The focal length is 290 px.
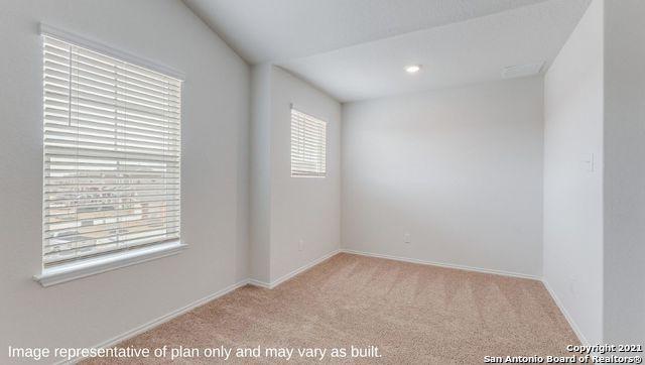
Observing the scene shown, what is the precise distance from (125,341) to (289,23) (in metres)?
2.81

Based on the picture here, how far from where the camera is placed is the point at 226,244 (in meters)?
2.93

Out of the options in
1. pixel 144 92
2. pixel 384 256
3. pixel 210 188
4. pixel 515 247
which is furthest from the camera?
pixel 384 256

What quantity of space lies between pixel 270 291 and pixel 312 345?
40.5 inches

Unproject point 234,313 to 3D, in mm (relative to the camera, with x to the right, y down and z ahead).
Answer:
(-777, 1150, 2514)

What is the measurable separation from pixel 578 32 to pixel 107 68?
3.53 m

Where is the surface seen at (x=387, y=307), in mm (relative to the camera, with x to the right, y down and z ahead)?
(605, 1158, 2656)

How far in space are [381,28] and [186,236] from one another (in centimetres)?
247

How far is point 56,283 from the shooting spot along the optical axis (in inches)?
68.4

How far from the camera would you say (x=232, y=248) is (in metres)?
3.01

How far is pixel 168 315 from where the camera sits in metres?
2.36

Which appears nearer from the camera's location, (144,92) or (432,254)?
(144,92)

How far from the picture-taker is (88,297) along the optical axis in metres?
1.88

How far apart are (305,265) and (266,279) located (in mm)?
733

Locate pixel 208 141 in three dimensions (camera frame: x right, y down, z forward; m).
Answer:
(-1.08, -0.39, 2.70)

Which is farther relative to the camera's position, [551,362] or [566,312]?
[566,312]

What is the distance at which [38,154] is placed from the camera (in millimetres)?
1685

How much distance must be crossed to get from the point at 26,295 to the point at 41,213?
1.55ft

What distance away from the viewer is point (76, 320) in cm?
183

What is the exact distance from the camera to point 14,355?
5.21ft

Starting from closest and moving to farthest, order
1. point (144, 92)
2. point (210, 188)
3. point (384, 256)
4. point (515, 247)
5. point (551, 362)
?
1. point (551, 362)
2. point (144, 92)
3. point (210, 188)
4. point (515, 247)
5. point (384, 256)

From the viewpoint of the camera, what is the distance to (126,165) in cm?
211

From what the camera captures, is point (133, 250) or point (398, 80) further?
point (398, 80)
